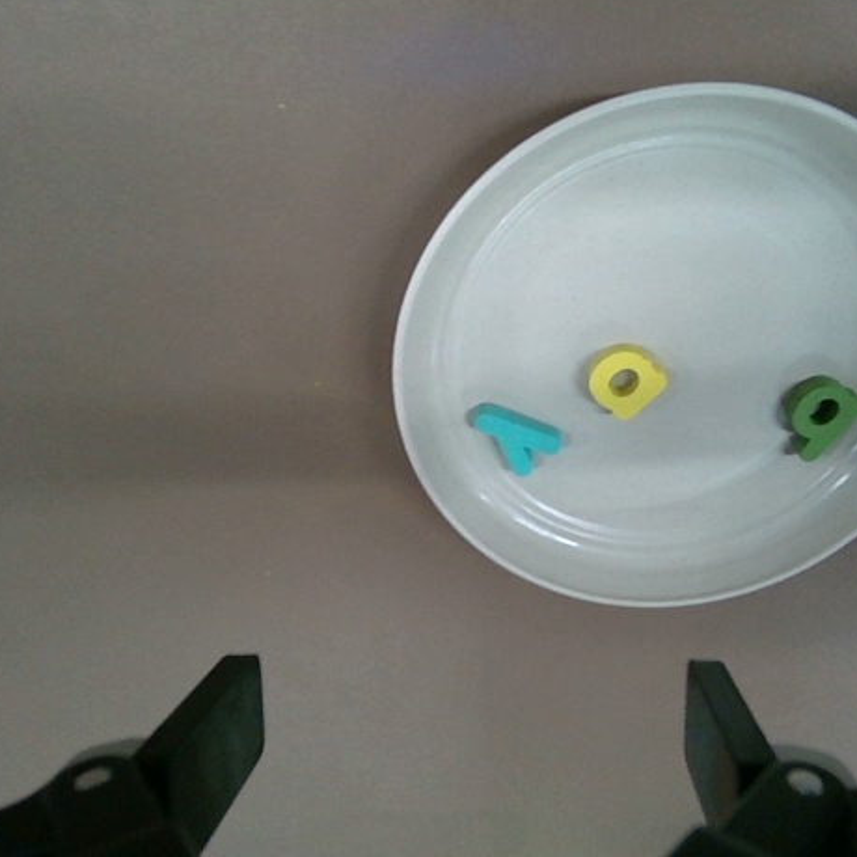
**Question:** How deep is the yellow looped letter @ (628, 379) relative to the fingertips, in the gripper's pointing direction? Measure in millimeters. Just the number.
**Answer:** 115

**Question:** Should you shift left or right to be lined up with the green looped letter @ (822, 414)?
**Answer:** right

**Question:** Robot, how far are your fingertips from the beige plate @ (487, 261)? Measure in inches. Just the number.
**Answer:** 5.4

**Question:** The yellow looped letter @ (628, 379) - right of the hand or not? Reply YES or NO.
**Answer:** YES

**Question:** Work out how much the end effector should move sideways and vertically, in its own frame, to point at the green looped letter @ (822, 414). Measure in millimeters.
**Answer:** right by 126; up by 45

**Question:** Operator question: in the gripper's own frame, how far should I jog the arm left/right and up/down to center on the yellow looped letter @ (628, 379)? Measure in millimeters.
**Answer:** right by 50; up by 59

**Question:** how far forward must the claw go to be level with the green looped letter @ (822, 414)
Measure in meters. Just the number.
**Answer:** 0.119

